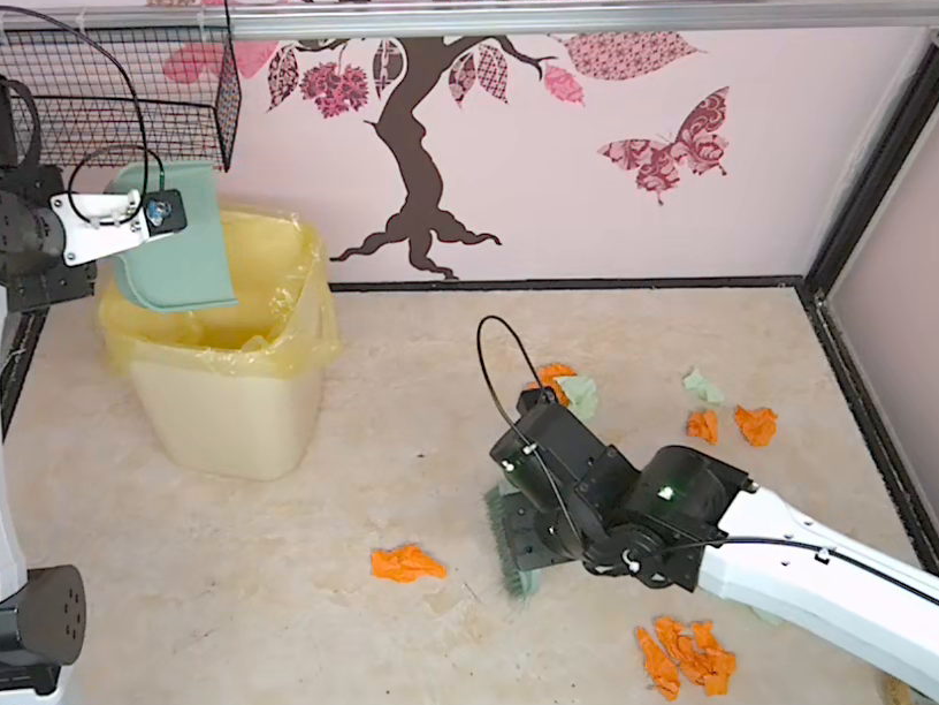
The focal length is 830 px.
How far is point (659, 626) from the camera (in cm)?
89.6
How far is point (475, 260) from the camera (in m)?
1.240
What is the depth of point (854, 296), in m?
1.217
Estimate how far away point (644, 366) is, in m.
1.144
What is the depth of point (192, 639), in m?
0.907
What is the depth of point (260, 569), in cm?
96.1
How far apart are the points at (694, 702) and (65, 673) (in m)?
0.637
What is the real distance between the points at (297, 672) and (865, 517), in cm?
68.8
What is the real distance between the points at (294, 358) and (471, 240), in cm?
48.8
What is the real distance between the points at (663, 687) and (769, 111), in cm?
73.7
